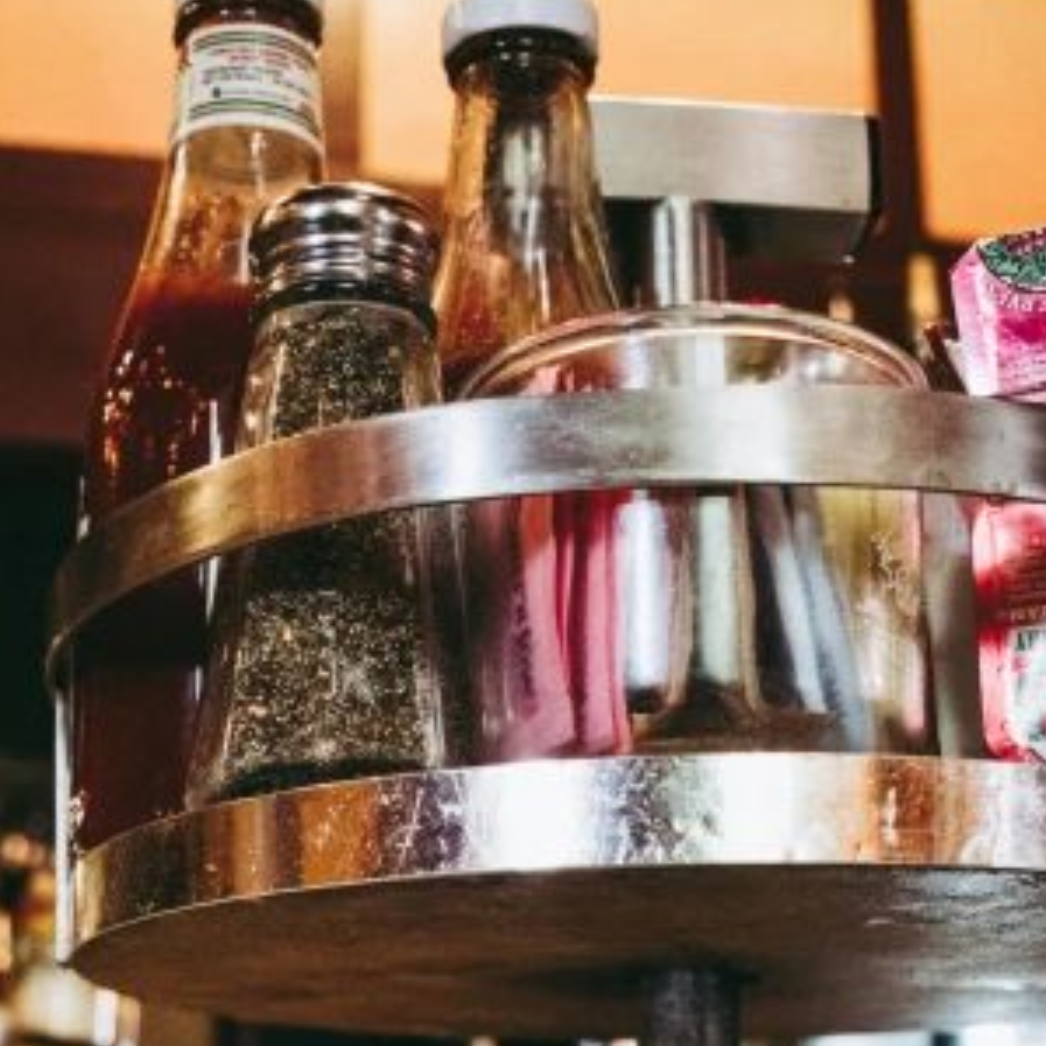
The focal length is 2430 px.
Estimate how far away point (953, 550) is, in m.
0.485
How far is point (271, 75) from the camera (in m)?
0.532
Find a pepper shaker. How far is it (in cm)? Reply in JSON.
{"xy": [344, 575], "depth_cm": 46.9}
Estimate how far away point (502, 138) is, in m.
0.557
